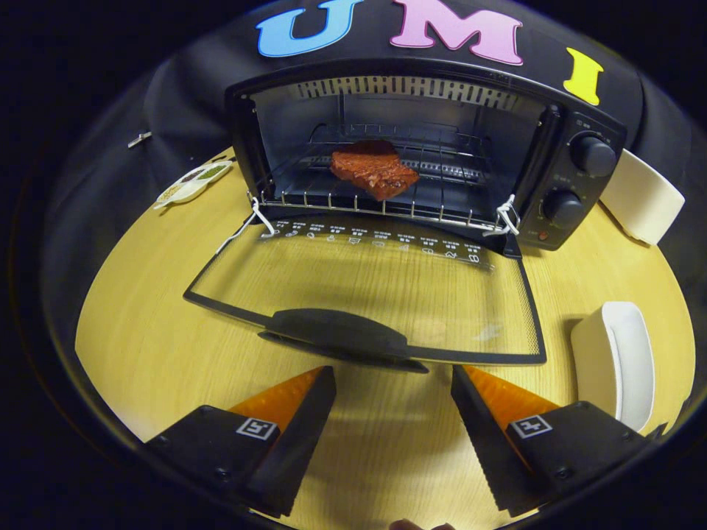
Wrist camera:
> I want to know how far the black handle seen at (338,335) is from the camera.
15.7 cm.
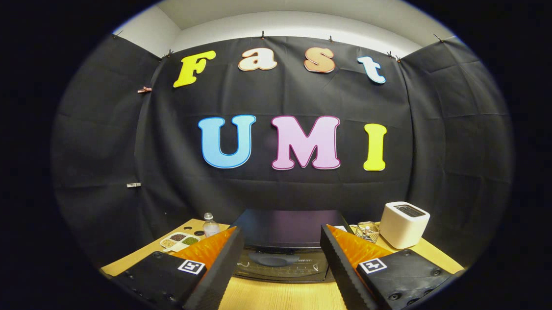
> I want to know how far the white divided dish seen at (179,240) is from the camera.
46.1 cm.
